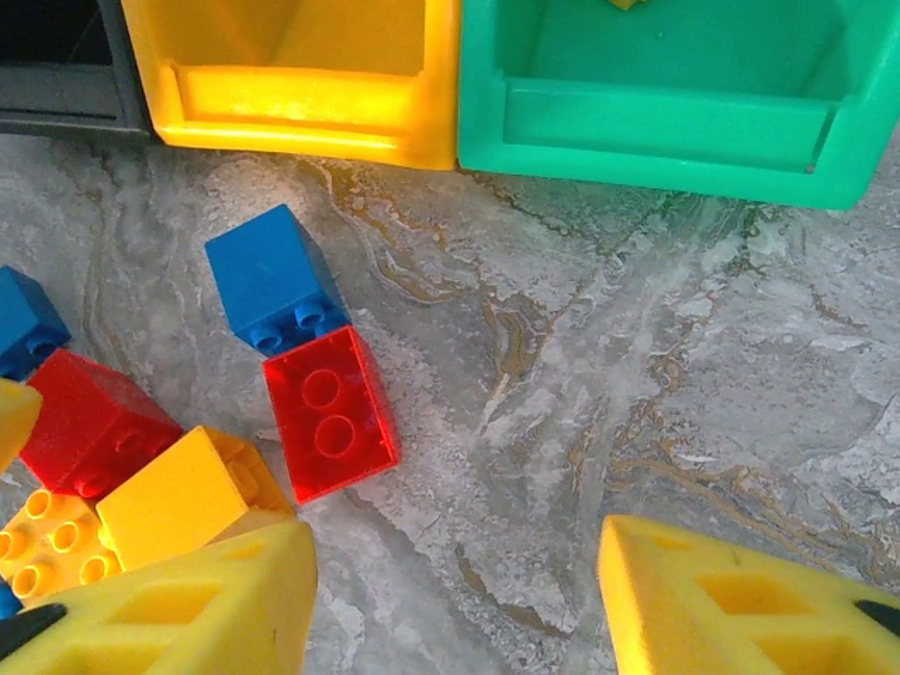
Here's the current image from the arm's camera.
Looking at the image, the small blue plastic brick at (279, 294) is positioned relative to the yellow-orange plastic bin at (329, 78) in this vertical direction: down.
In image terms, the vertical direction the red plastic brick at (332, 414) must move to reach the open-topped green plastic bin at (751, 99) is up.
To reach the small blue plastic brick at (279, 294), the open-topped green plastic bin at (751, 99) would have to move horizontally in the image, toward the left.
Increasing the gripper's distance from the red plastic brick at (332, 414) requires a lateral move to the right.
